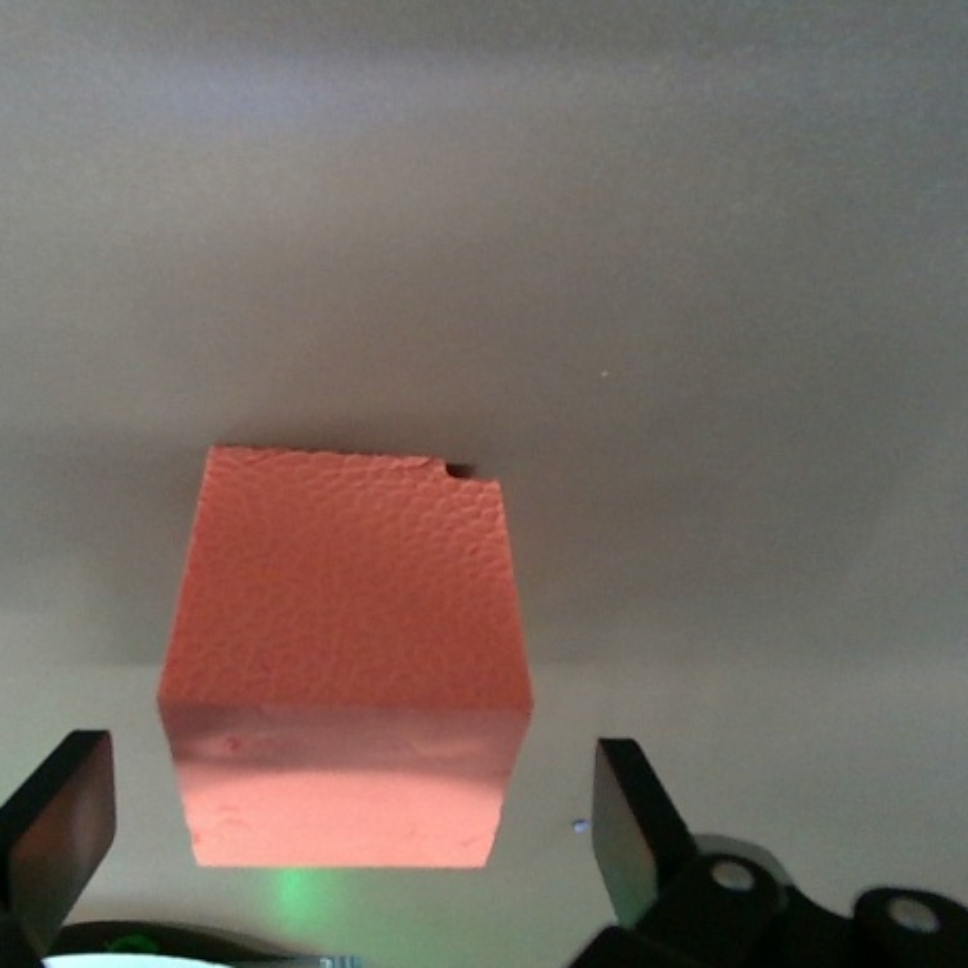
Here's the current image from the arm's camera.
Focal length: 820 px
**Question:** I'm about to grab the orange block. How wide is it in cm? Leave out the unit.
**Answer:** 5.9

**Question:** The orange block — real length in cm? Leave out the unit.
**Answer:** 8.3

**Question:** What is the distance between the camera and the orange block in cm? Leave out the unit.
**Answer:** 12.9

